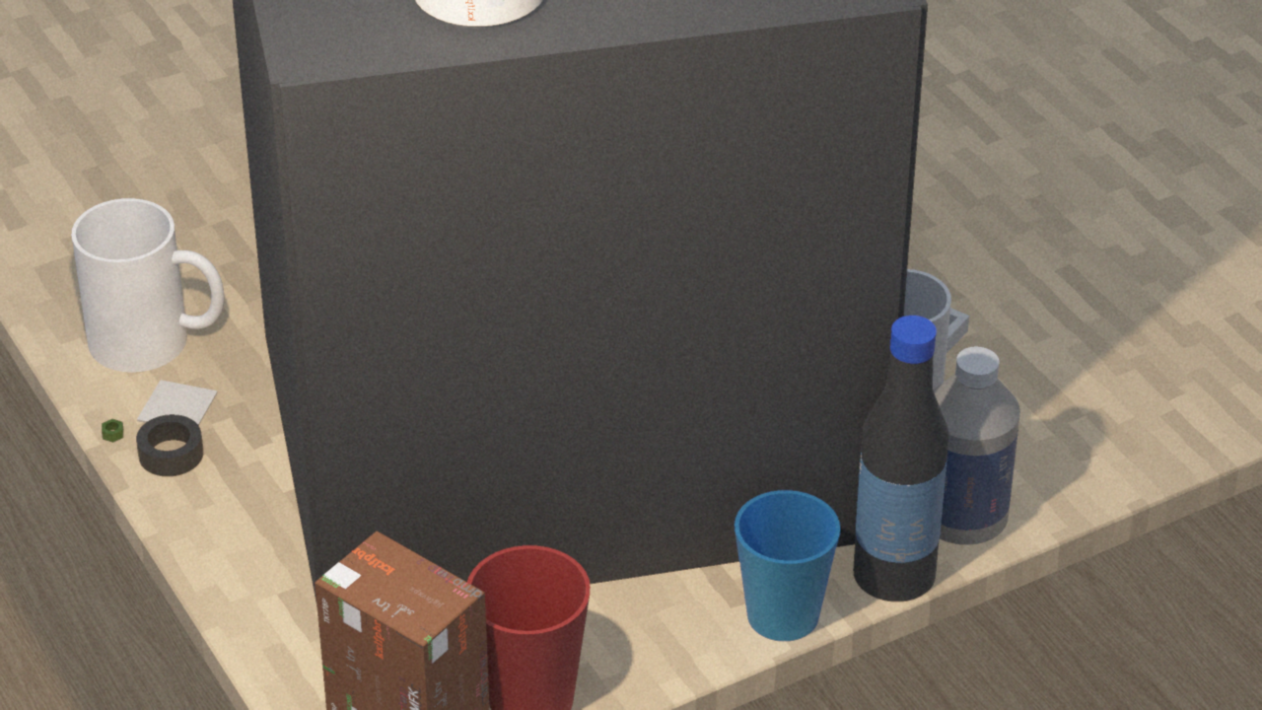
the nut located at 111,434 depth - 2.35 m.
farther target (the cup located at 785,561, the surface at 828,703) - The surface at 828,703.
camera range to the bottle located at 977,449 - 2.22 m.
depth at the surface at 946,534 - 2.28 m.
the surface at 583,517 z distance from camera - 2.20 m.
